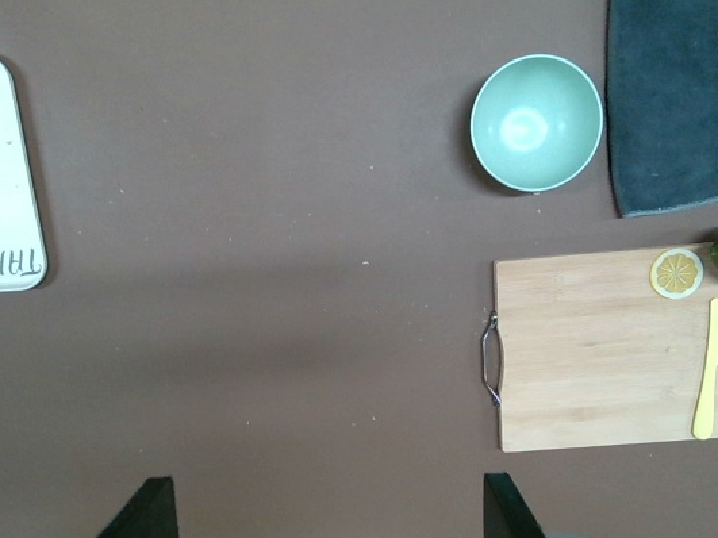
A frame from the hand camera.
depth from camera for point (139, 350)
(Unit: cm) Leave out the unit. 63.3
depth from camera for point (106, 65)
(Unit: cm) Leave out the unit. 58.5
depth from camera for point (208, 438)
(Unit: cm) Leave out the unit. 64.8
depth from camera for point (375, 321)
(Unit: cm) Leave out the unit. 61.8
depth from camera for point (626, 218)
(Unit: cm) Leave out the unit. 59.3
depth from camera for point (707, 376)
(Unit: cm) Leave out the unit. 60.5
